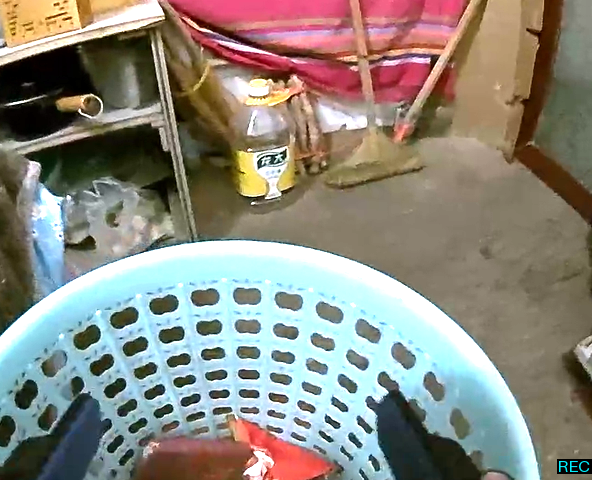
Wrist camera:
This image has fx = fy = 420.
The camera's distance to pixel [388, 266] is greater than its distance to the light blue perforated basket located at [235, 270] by seventy-five centimetres.
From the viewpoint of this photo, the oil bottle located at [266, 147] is one hundred two centimetres away.
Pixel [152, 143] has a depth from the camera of ninety-nine centimetres.
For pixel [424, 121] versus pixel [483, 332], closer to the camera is pixel [483, 332].
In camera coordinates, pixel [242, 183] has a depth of one hundred six centimetres.
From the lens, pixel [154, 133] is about ninety-nine centimetres away.
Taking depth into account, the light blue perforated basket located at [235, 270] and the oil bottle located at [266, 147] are eighty-three centimetres apart.
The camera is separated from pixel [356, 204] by one hundred fourteen centimetres.
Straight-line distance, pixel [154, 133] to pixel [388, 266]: sixty-five centimetres.
